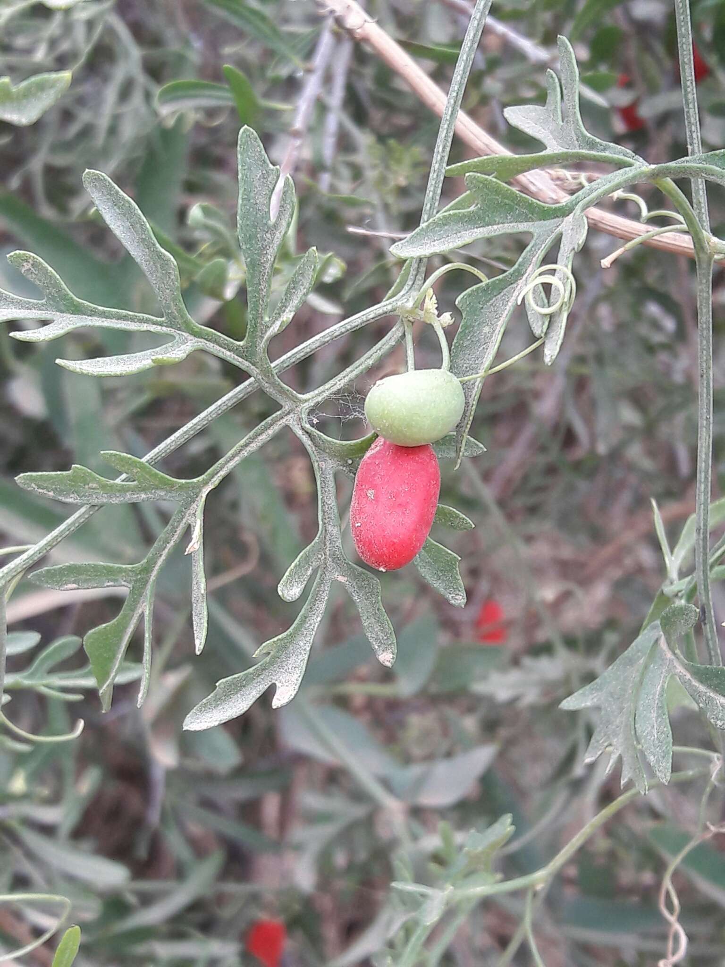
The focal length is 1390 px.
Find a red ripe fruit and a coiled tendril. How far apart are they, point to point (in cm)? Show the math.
Red ripe fruit: at (393, 503), depth ≈ 19.6 cm
Coiled tendril: at (555, 284), depth ≈ 19.0 cm
Difference in the image plane ≈ 3.7 cm
Depth difference = 19.6 - 19.0 = 0.6 cm
Distance = √(difference in the image plane² + depth difference²) = √(3.7² + 0.6²) = 3.7 cm
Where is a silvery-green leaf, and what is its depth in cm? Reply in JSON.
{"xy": [491, 322], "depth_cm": 19.2}
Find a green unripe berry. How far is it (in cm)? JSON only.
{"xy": [415, 406], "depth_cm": 18.6}
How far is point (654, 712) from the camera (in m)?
0.217
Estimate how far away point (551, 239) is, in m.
0.191
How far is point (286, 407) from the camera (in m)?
0.207
